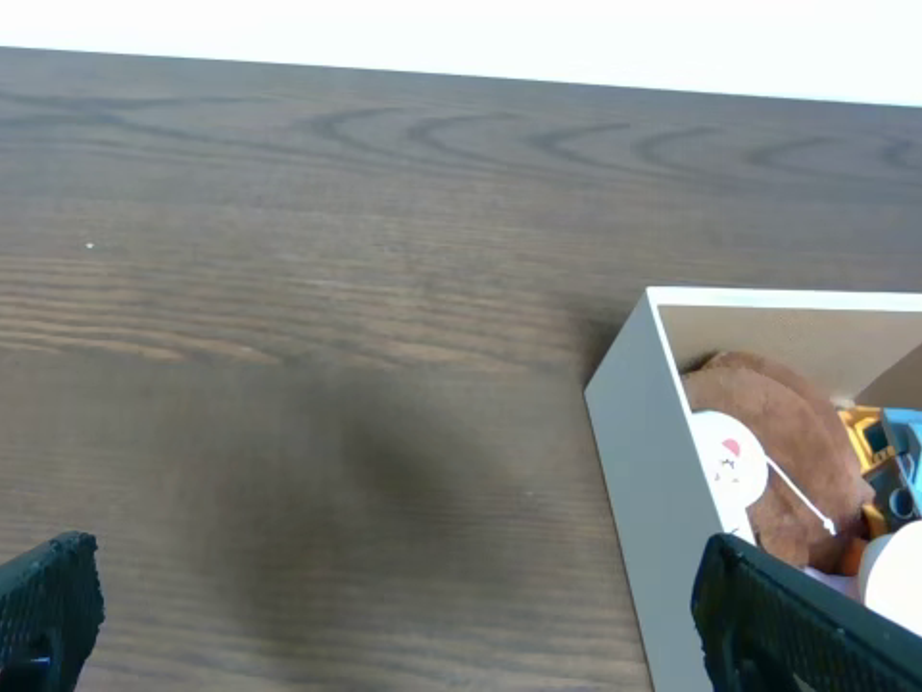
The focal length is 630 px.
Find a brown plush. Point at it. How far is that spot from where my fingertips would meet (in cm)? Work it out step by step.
Where the fingertips would meet: at (383, 568), depth ≈ 9.5 cm
Brown plush: at (744, 385), depth ≈ 30.4 cm
Forward = object depth - fingertip depth = 30.4 - 9.5 = 20.9 cm
Right of the fingertips ≈ 17.5 cm
Down from the fingertips ≈ -1.5 cm
Straight-line distance = sqrt(forward^2 + right^2 + down^2) = sqrt(20.9^2 + 17.5^2 + (-1.5)^2) = 27.3 cm
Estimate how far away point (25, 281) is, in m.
0.42
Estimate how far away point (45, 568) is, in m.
0.08
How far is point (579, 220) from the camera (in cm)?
49.4
